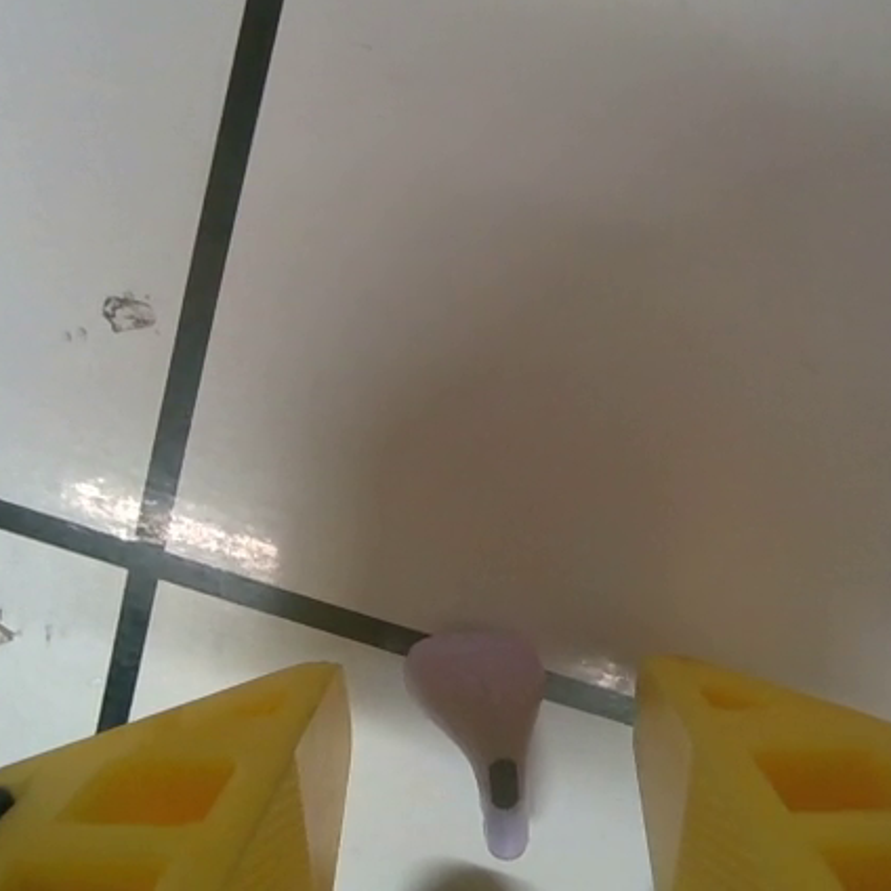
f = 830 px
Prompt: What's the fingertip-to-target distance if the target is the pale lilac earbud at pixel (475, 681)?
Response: approx. 0.005 meters

